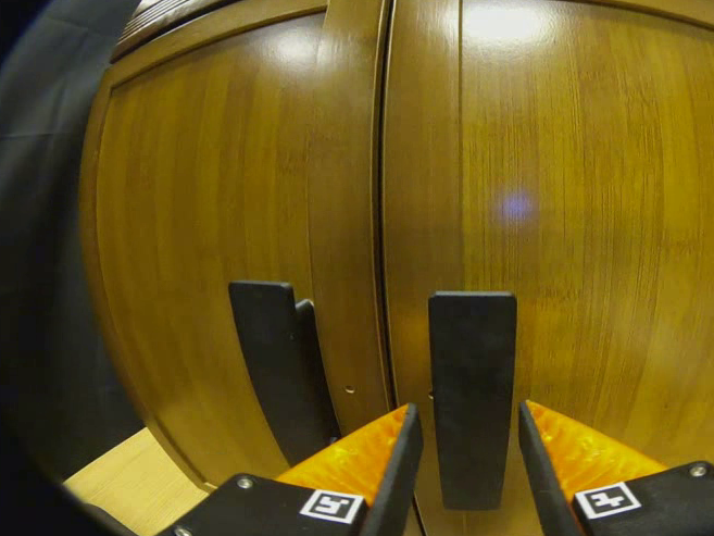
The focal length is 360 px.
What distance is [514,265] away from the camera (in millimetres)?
152

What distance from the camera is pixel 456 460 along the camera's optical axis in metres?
0.147

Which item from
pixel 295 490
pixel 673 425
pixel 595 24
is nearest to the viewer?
pixel 295 490

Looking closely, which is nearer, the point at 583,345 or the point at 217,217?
the point at 583,345

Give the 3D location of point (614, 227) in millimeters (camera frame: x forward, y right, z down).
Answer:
(130, 121, -21)

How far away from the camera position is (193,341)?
0.239 m

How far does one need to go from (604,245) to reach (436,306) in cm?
9.1

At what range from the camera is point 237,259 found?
8.07 inches

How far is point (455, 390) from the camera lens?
13.5 centimetres

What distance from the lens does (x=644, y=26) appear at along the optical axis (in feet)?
0.300

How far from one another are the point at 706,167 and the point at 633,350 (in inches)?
4.90

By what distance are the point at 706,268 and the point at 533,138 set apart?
0.426ft

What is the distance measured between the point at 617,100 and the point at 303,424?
0.246 m

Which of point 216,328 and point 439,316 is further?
point 216,328

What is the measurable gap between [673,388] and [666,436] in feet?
0.189

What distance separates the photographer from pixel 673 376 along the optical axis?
13.6 cm

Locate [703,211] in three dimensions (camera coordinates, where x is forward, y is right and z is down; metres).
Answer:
(0.110, 0.175, -0.031)

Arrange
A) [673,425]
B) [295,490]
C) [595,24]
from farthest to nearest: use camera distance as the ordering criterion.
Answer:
[673,425] → [595,24] → [295,490]

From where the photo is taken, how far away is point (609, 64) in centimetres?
10.8

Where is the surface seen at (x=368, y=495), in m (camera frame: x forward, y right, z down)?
(0.082, -0.003, 0.075)

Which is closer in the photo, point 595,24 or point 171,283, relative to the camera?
point 595,24

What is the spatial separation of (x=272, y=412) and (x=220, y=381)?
0.312 feet

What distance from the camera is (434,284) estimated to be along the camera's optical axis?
0.522ft
